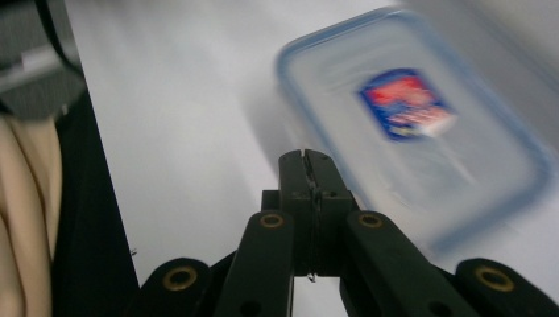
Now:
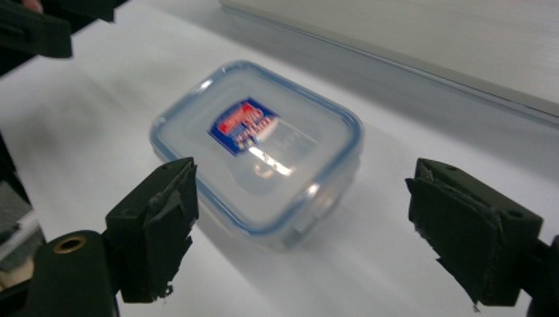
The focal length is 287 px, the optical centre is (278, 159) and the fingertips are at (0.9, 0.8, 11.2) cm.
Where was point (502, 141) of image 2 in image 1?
out of view
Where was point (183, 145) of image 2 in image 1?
[318, 96]
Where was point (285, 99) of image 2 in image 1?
[463, 92]
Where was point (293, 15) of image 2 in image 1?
out of view
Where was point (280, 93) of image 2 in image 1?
[458, 82]
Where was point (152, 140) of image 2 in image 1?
[276, 71]
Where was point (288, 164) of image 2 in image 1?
[452, 179]
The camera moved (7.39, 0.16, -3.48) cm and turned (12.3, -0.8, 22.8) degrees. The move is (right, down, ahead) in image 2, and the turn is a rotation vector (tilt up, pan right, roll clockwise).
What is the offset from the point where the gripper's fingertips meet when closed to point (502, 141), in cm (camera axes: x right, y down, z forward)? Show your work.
Same point in image 1: out of view, so can't triangulate
Depth by eye ≈ 18.5 cm
Right of the camera ≈ 14.7 cm
Down from the camera ≈ -1.1 cm
Offset = (right, down, depth) − fingertips = (14.7, -1.1, 18.5) − (0.9, 0.8, 11.2) = (13.8, -1.9, 7.3) cm
Would closing now pinch that exact spot? no
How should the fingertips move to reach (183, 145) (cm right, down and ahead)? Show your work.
Same point in image 1: (318, 96)
Lens distortion: small
Corrected for the turn = (318, 96) rotated by (-12.3, 0.8, -22.8) degrees = (306, 146)
Shift in x = 306 − 183 = 123 px
Pixels from centre = 306 − 278 = 28 px
Depth = (focal length × move right − pixels from centre × move ahead) / shift = (287 × 7.39 − 28 × (-3.48)) / 123 = (2120.93 − (-97.44)) / 123 = 2218.37 / 123 = 18.0 cm
Right of the camera = (x − centre x) × depth / focal length = (183 − 278) × 18.0 / 287 = -6.0 cm
Down from the camera = (y − centre y) × depth / focal length = (145 − 159) × 18.0 / 287 = -0.9 cm
Offset = (right, down, depth) − fingertips = (-6.0, -0.9, 18.0) − (0.9, 0.8, 11.2) = (-6.9, -1.7, 6.8) cm
Would closing now pinch that exact spot? no
